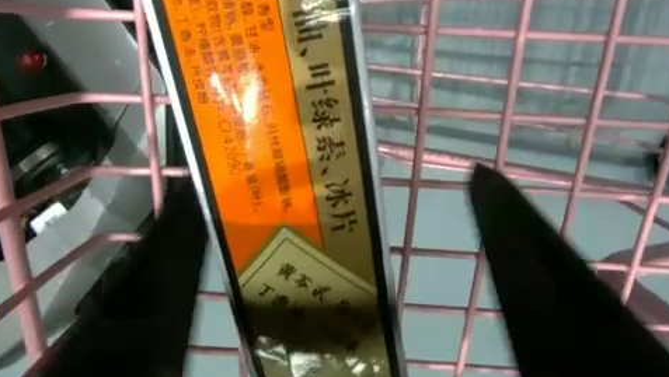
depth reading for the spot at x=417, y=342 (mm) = 890
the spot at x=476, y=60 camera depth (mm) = 744
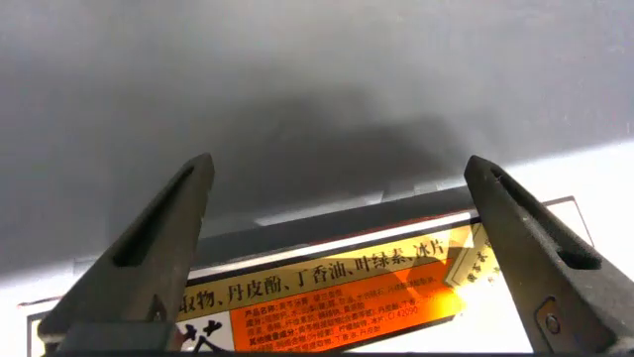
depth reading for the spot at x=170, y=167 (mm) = 152
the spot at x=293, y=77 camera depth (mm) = 170
